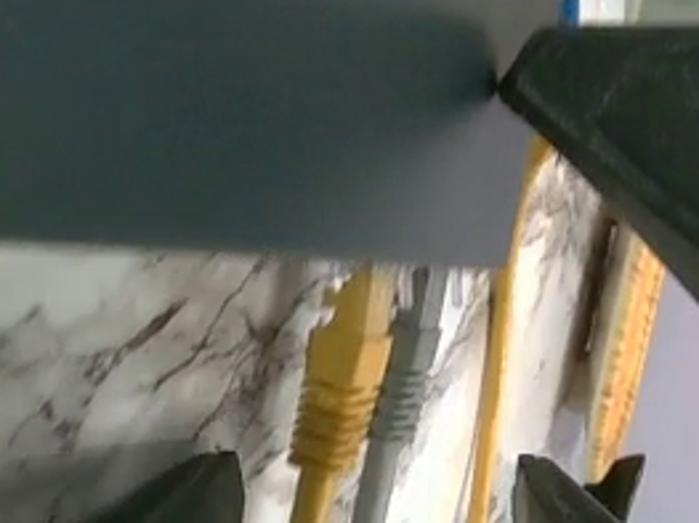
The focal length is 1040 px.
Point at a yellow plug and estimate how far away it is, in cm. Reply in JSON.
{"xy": [352, 343], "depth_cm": 15.1}
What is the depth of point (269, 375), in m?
0.164
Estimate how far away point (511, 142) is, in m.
0.175
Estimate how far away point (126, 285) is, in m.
0.119
